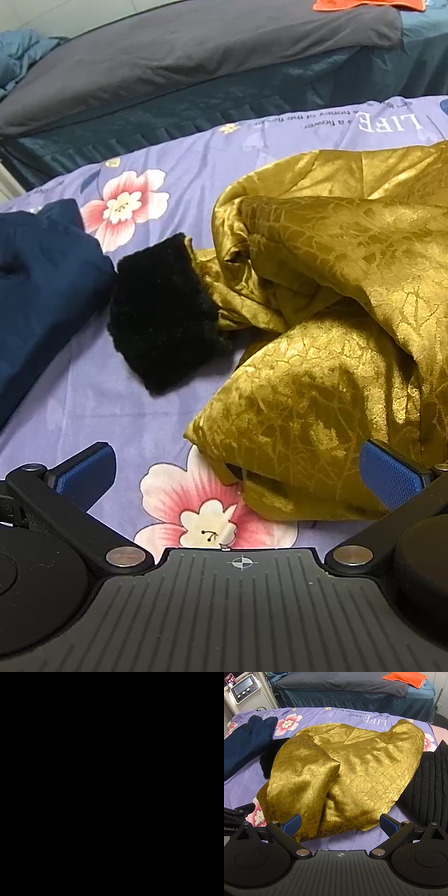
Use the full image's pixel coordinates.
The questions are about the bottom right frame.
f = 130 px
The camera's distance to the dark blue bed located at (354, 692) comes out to 732 millimetres.
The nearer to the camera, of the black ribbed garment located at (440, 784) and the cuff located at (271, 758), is the black ribbed garment.
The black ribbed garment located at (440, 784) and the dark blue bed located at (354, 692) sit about 828 millimetres from each other.
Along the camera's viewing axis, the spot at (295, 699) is 1066 millimetres out.
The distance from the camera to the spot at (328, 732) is 418 millimetres.
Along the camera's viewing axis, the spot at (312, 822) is 192 millimetres out.
